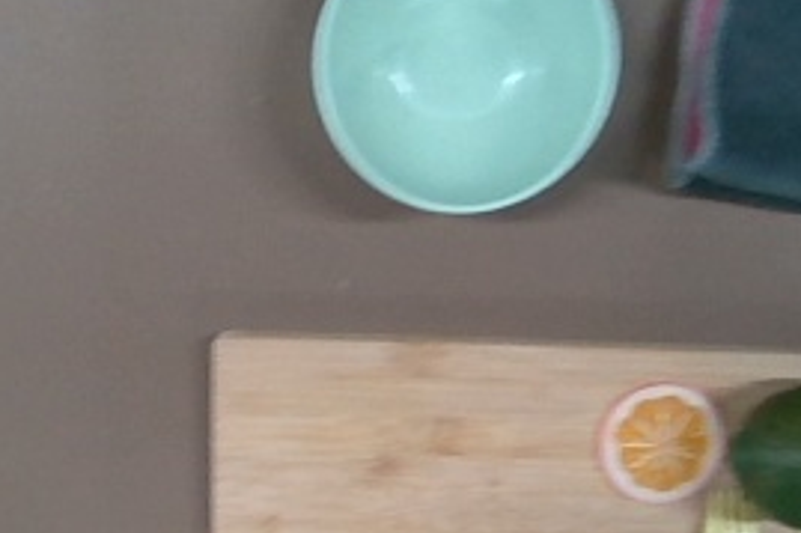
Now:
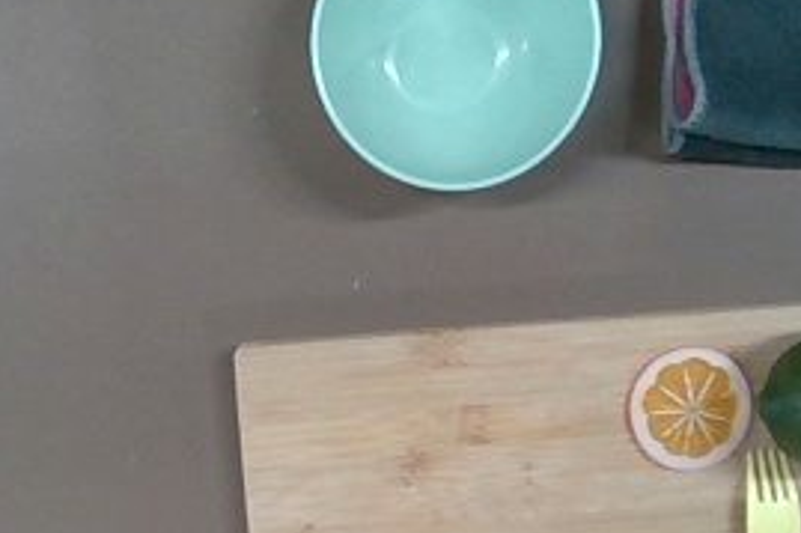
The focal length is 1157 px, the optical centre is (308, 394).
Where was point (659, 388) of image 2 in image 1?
[633, 421]
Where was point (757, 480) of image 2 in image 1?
[718, 520]
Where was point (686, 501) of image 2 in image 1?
[646, 532]
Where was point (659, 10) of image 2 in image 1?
[680, 41]
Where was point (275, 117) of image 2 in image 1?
[278, 108]
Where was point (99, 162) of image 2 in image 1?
[96, 135]
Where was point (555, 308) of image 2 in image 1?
[540, 328]
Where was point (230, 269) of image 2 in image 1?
[219, 256]
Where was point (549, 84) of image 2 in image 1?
[557, 110]
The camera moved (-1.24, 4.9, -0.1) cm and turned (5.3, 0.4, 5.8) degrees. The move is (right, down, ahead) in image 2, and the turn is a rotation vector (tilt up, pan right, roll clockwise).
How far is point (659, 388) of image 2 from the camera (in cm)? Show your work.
In image 1: (633, 421)
Lens distortion: small
With the camera's turn undone = (633, 421) rotated by (-5.3, -0.4, -5.8) degrees = (632, 495)
Disparity in y = 495 − 388 = 107 px
Pixels from centre = 495 − 394 = 101 px
Depth = (focal length × move down − pixels from centre × move ahead) / disparity = (1157 × 4.9 − 101 × (-0.1)) / 107 = (5669.3 − (-10.1)) / 107 = 5679.4 / 107 = 53.1 cm
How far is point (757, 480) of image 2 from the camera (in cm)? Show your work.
In image 1: (718, 520)
Lens distortion: small
With the camera's turn undone = (718, 520) rotated by (-5.3, -0.4, -5.8) degrees = (730, 587)
Disparity in y = 587 − 480 = 107 px
Pixels from centre = 587 − 394 = 193 px
Depth = (focal length × move down − pixels from centre × move ahead) / disparity = (1157 × 4.9 − 193 × (-0.1)) / 107 = (5669.3 − (-19.3)) / 107 = 5688.6 / 107 = 53.2 cm
